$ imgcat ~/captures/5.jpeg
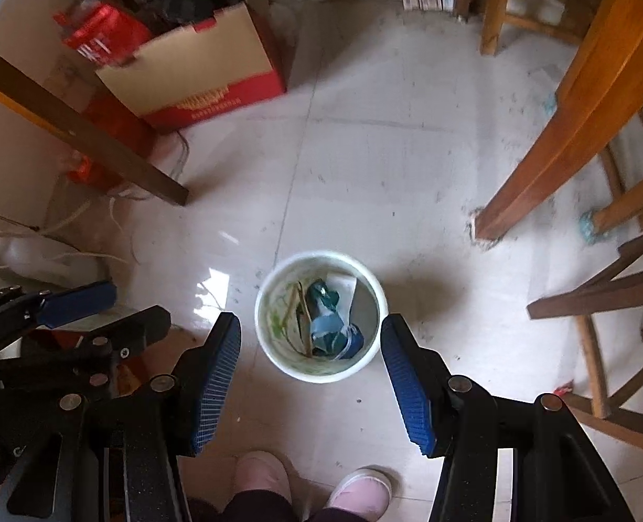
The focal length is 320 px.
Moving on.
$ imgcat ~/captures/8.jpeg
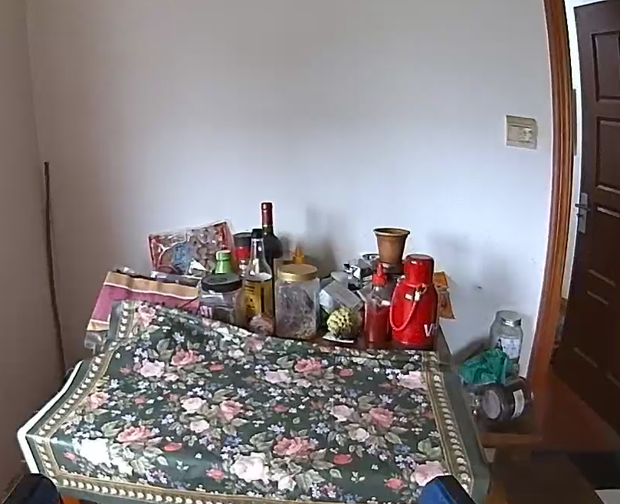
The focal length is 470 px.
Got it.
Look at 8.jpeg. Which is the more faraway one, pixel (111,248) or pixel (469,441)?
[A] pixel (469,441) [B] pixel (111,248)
[B] pixel (111,248)
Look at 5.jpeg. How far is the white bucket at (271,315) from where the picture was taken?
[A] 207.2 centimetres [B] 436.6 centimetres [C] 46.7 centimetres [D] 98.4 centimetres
[C] 46.7 centimetres
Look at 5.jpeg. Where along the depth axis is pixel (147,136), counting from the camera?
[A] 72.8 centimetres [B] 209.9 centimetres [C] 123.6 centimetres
[A] 72.8 centimetres
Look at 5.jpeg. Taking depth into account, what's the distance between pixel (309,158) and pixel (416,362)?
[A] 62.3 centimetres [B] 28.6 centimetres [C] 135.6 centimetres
[A] 62.3 centimetres
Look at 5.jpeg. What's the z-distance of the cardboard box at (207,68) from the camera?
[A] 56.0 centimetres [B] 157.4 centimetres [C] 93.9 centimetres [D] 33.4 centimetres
[A] 56.0 centimetres
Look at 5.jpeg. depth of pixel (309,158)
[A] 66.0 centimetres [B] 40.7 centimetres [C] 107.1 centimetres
[A] 66.0 centimetres
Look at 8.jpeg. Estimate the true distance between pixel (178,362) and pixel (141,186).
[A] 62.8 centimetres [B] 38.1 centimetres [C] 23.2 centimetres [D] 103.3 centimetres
[A] 62.8 centimetres
